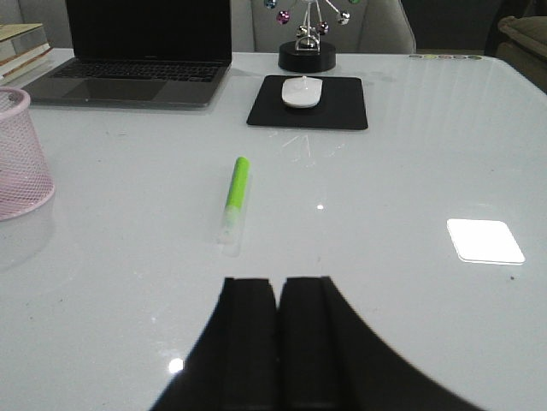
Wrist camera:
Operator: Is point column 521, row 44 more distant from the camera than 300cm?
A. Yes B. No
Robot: B
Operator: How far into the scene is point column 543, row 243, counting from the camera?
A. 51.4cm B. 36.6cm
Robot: B
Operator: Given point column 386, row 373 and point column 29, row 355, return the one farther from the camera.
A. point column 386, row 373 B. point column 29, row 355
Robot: B
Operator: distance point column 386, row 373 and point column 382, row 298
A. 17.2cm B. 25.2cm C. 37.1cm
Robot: B
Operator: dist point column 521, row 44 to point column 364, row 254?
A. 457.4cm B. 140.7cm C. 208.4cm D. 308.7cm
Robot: B
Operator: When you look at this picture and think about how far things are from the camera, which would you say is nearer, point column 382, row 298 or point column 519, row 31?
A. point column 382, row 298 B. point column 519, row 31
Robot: A
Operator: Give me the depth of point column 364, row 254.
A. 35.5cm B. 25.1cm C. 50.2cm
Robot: A
